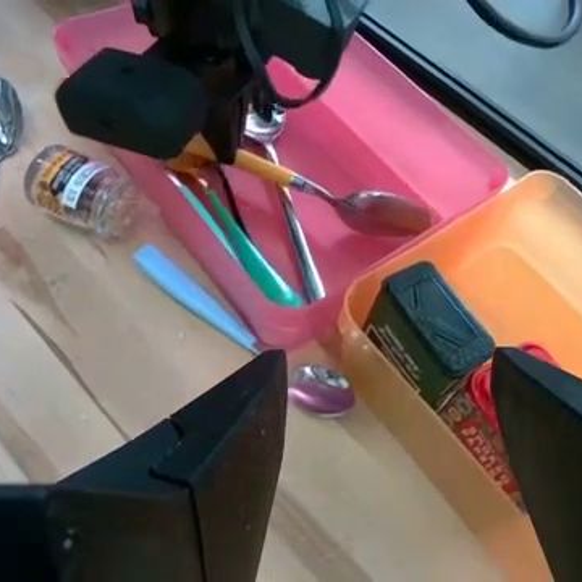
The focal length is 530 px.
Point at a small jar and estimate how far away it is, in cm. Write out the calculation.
Pixel: (75, 186)
Edges: (69, 224), (95, 160)
Size in the image = √((95 − 69)² + (224 − 160)²) = 69 px
Physical size ≈ 4.1 cm
Distance = focal length × physical size ÷ size in the image = 530 × 4.1 ÷ 69 = 31.5 cm
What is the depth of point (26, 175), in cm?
30.4
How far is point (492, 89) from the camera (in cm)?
205.5
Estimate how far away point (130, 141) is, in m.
0.24
